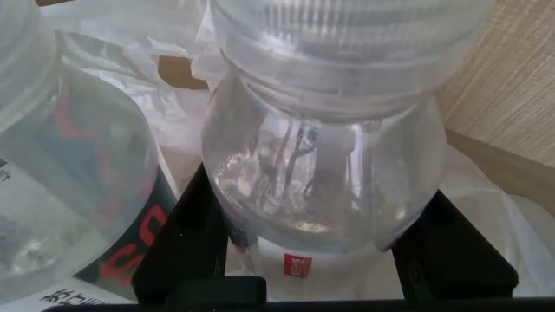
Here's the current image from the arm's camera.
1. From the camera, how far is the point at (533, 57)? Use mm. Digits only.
189
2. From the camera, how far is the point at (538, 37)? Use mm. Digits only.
181
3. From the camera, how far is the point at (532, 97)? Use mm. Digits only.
208
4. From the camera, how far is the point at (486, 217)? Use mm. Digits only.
241
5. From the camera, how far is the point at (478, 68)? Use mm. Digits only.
208
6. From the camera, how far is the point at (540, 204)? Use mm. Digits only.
247
